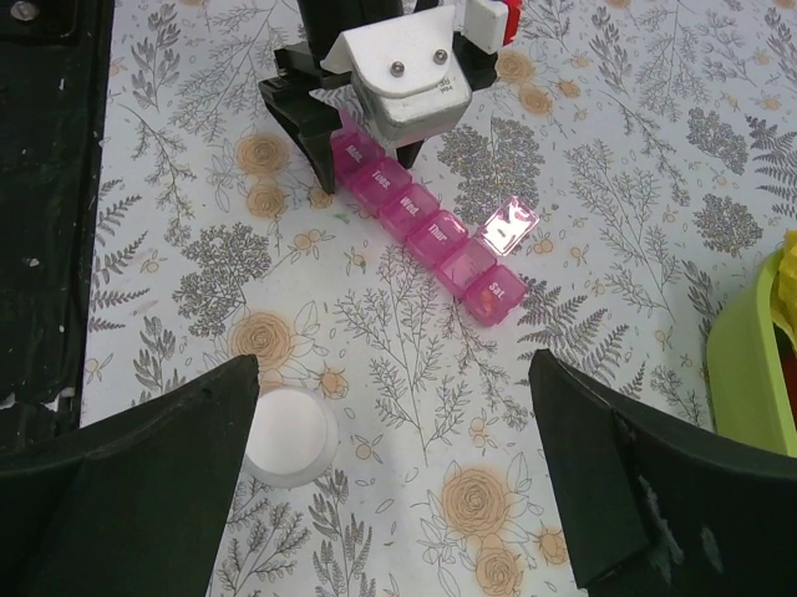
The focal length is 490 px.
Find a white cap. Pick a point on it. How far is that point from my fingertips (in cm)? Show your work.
Where the fingertips would meet: at (394, 366), depth: about 14.9 cm
White cap: at (292, 447), depth: about 22.0 cm
Forward = object depth - fingertip depth = 22.0 - 14.9 = 7.1 cm
Right of the fingertips: about -4.7 cm
Down from the fingertips: about 4.5 cm
Straight-line distance = sqrt(forward^2 + right^2 + down^2) = sqrt(7.1^2 + (-4.7)^2 + 4.5^2) = 9.6 cm
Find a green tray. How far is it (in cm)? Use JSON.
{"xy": [745, 373], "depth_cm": 30.1}
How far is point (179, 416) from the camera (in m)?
0.098
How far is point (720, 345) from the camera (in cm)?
33.5
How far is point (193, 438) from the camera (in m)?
0.103
